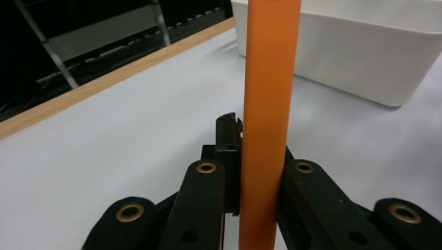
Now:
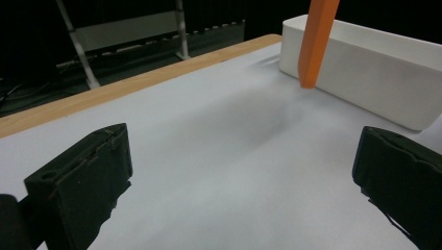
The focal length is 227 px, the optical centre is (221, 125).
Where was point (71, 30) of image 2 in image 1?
[44, 41]
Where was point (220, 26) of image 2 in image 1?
[203, 14]
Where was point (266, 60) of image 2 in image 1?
[226, 46]
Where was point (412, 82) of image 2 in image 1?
[379, 49]
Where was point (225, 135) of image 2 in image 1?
[167, 143]
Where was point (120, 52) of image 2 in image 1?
[104, 56]
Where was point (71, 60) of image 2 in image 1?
[52, 73]
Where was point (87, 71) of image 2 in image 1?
[69, 81]
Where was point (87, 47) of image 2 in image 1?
[64, 56]
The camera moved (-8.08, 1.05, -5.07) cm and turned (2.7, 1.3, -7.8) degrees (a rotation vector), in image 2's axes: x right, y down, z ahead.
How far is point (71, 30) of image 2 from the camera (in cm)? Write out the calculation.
Same point in image 1: (44, 41)
Lens distortion: small
Without the rotation = (44, 41) rotated by (-2.7, -1.3, 7.8) degrees = (51, 28)
Shift in x = 51 - 71 = -20 px
Pixels from centre = 51 - 221 = -170 px
Depth = (focal length · move right - pixels from centre · move ahead) / shift = (227 · (-8.08) - (-170) · (-5.07)) / (-20) = (-1834.16 - 861.9) / (-20) = -2696.06 / (-20) = 134.8 cm
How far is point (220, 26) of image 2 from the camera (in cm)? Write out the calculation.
Same point in image 1: (203, 14)
Lens distortion: small
Without the rotation = (203, 14) rotated by (-2.7, -1.3, 7.8) degrees = (212, 25)
Shift in x = 212 - 220 = -8 px, too small to triangulate
Depth by eye ≈ 254.8 cm
